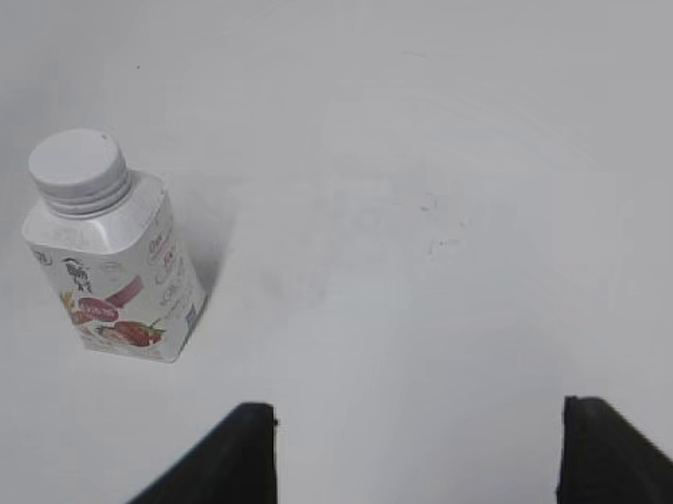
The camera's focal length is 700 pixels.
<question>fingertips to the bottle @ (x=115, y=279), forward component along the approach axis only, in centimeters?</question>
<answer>I'd say 20.5cm.</answer>
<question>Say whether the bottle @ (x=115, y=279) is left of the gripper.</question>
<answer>Yes</answer>
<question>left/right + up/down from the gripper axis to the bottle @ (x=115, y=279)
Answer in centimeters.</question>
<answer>Move the gripper 13.7cm left and 5.0cm down.</answer>
